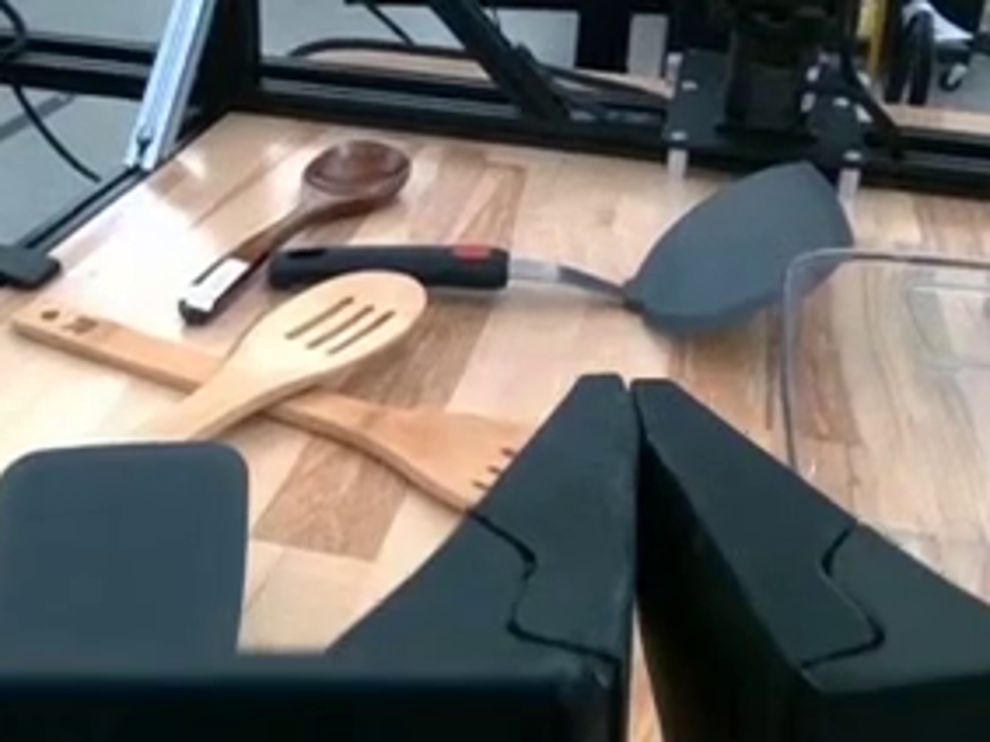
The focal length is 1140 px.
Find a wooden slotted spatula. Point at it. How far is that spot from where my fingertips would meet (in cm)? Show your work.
Where the fingertips would meet: pixel (633, 422), depth ≈ 10.9 cm
Wooden slotted spatula: pixel (355, 313), depth ≈ 50.9 cm
Ahead = object depth - fingertip depth = 50.9 - 10.9 = 40.0 cm
Right of the fingertips ≈ -8.5 cm
Down from the fingertips ≈ 1.9 cm
Straight-line distance = sqrt(ahead^2 + right^2 + down^2) = sqrt(40.0^2 + (-8.5)^2 + 1.9^2) = 40.9 cm
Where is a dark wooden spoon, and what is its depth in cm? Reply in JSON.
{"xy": [355, 176], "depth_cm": 65.0}
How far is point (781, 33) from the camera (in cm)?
70.2
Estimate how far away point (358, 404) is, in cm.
46.1
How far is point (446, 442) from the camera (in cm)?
44.3
